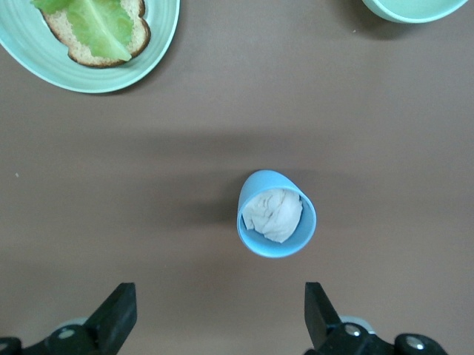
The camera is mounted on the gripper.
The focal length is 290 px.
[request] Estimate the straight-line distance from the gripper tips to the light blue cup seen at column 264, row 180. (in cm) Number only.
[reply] 16.9
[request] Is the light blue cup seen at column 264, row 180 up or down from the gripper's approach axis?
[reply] up
